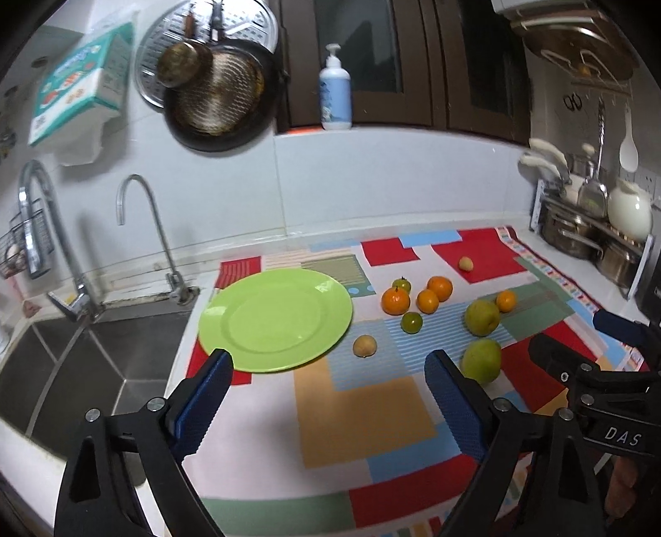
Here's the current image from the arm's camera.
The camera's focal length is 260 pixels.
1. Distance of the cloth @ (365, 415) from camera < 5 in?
Nope.
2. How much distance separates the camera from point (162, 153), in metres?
~0.392 m.
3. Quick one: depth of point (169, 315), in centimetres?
~41.8 cm.
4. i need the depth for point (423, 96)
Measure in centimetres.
~48.9 cm.
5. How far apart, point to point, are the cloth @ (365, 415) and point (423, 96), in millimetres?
~650 mm.
